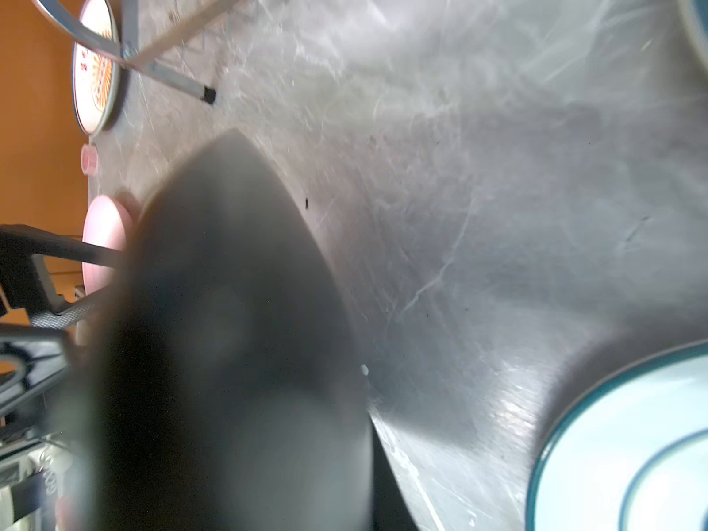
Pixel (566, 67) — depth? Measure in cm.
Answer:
15.3 centimeters or so.
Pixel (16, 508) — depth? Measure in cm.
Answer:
68.0 centimeters or so.
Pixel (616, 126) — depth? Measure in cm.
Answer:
14.5 centimeters or so.
